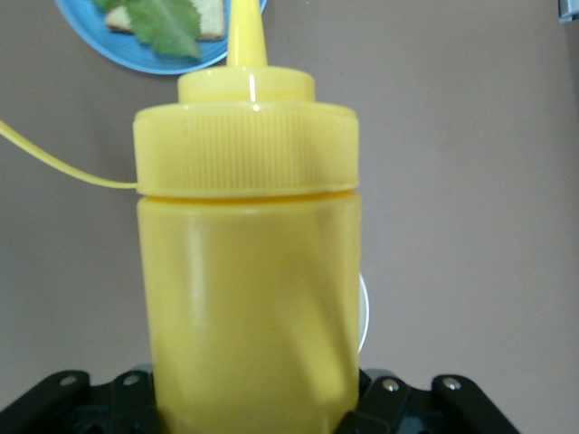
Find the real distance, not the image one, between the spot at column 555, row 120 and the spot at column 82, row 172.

0.514 m

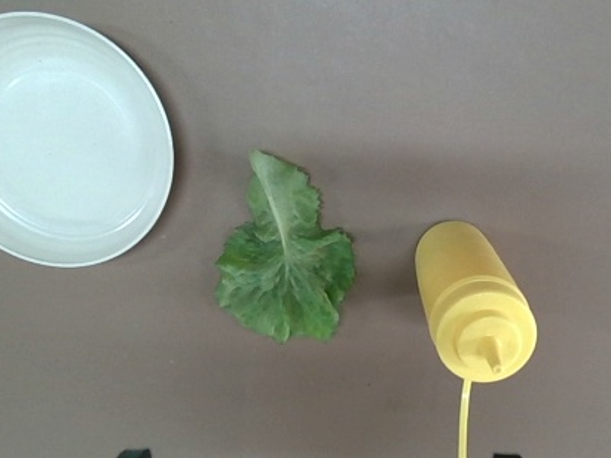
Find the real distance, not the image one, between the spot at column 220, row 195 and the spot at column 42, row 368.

0.245 m

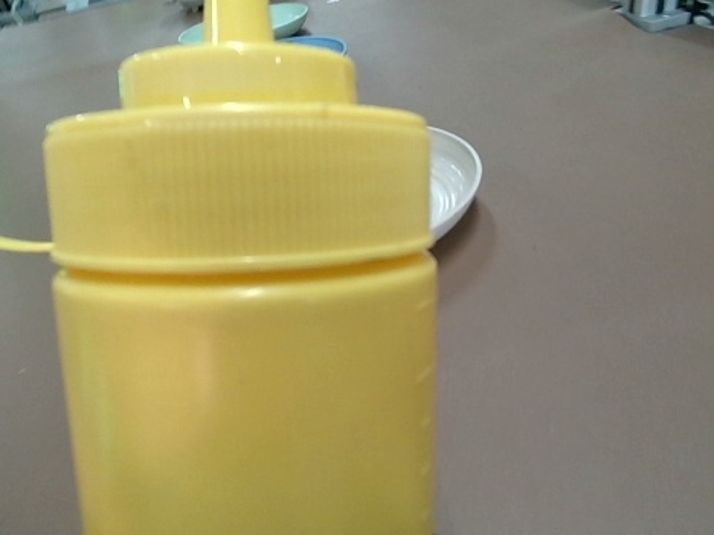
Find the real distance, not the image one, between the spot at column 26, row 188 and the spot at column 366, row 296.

0.563 m

